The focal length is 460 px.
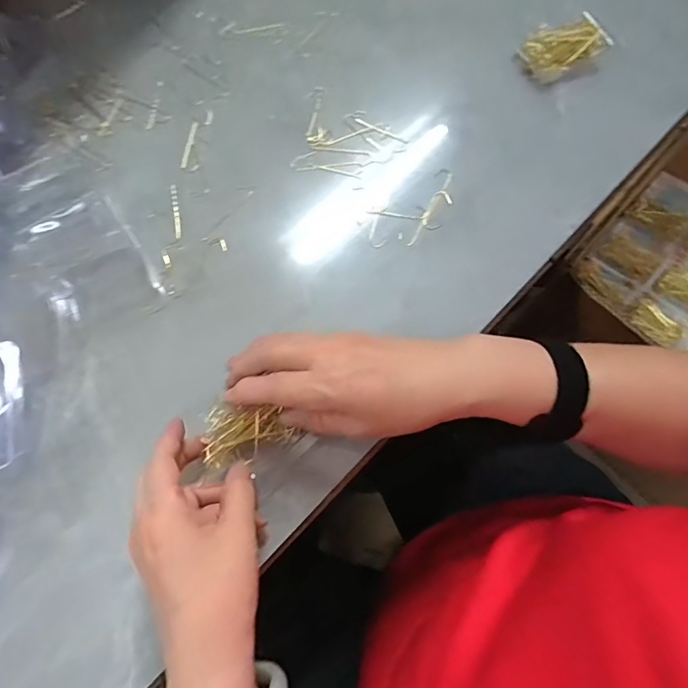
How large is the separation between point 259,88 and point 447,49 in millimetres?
194

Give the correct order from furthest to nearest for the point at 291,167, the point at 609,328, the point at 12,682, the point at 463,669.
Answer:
the point at 609,328, the point at 291,167, the point at 12,682, the point at 463,669

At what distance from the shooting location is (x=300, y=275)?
38.2cm

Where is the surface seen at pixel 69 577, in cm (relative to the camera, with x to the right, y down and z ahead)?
(-18.9, 16.1, 31.3)

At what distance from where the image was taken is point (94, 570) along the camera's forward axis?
0.314 meters

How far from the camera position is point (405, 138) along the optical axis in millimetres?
428

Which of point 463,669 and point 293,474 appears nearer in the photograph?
point 463,669

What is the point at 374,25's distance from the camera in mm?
478

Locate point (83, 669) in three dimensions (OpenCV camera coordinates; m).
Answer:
(-0.168, 0.211, 0.293)

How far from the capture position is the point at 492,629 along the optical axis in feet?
0.821

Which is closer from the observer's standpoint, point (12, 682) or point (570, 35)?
point (12, 682)

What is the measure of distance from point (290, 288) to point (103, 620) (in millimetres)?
269

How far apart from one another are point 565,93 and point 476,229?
0.176 metres

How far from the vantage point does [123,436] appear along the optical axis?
34.0 centimetres

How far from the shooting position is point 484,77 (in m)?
0.455

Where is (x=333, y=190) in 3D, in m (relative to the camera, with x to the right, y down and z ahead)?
(-0.009, -0.136, 0.411)

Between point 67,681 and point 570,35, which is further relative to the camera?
point 570,35

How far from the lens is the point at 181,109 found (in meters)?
0.444

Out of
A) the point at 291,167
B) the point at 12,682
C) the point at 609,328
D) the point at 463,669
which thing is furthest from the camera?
the point at 609,328

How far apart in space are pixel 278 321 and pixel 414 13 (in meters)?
0.369

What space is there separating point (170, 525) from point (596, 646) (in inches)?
8.31

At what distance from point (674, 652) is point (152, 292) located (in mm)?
384

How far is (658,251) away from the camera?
26.05 inches
